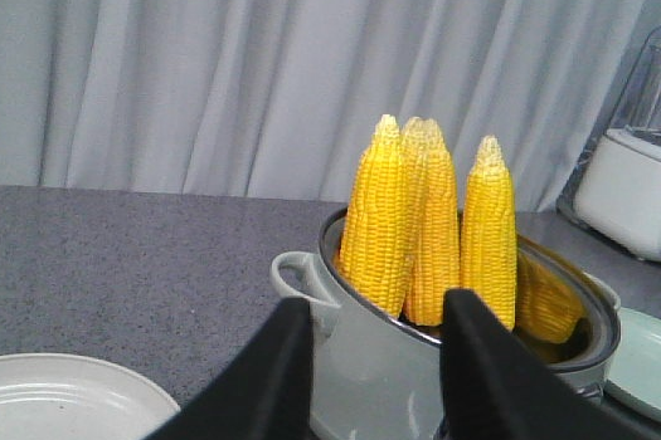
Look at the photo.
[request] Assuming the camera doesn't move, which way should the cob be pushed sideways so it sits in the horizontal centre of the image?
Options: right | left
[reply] left
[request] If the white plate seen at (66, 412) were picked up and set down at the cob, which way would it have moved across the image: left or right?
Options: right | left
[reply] right
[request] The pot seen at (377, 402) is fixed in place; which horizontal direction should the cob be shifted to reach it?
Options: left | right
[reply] left
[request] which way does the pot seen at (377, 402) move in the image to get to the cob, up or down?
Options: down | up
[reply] up
